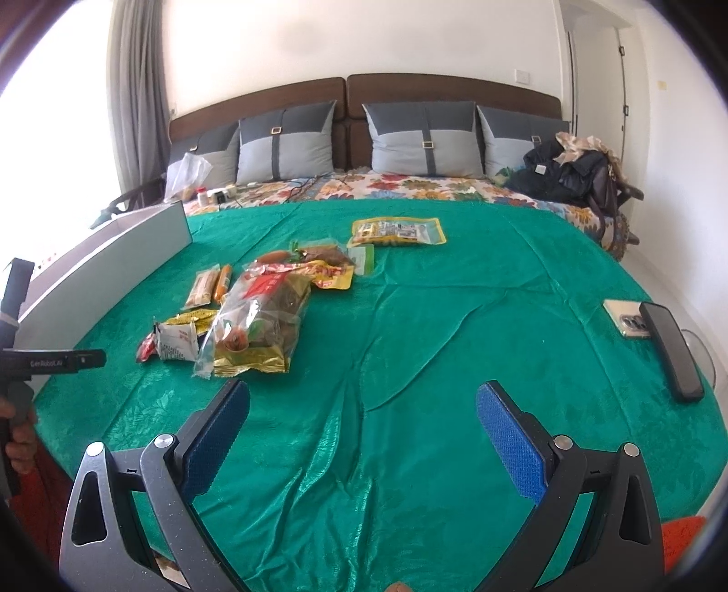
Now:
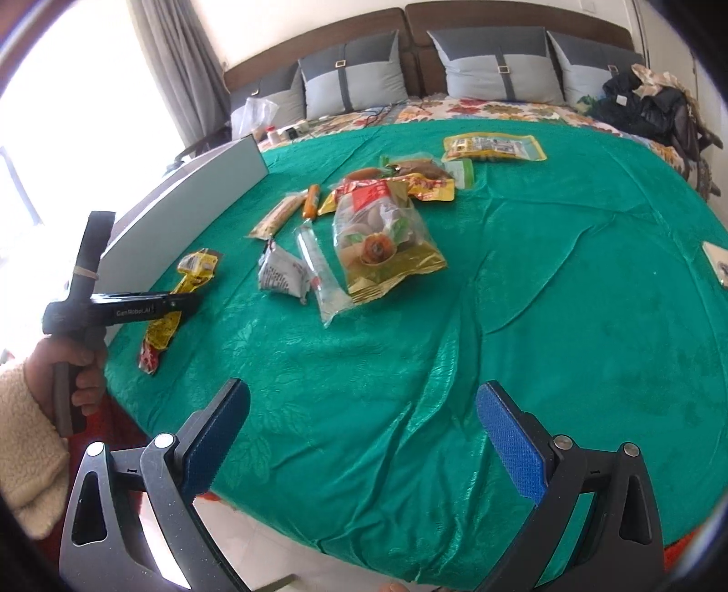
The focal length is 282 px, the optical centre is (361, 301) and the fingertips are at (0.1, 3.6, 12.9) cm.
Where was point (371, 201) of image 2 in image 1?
[254, 294]
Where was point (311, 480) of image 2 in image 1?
[224, 530]
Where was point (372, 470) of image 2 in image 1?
[273, 522]
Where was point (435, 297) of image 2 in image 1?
[323, 379]
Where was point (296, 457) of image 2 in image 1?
[210, 511]
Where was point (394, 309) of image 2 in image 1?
[286, 391]
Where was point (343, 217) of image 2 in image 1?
[230, 302]
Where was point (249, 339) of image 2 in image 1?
[166, 408]
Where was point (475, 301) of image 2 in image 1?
[359, 383]
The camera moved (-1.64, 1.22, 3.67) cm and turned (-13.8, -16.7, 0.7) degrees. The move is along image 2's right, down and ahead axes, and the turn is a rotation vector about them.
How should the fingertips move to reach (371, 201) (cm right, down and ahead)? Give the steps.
In image 1: (254, 294)
Lens distortion: too large to triangulate
Depth ≈ 21.4 cm
Right of the camera ≈ 0.8 cm
Down from the camera ≈ -7.9 cm
From the fingertips = (right, down, depth) − fingertips = (0.8, -7.9, 21.4) − (0.1, 3.6, 12.9) = (0.7, -11.5, 8.5) cm
Is that point where the fingertips would close? no
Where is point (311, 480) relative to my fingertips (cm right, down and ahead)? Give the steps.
In image 1: (224, 530)
Lens distortion: too large to triangulate
Depth ≈ 13.8 cm
Right of the camera ≈ -2.9 cm
Down from the camera ≈ 10.4 cm
From the fingertips = (right, down, depth) − fingertips = (-2.9, 10.4, 13.8) − (0.1, 3.6, 12.9) = (-3.0, 6.8, 0.9) cm
Is that point where the fingertips would close? no
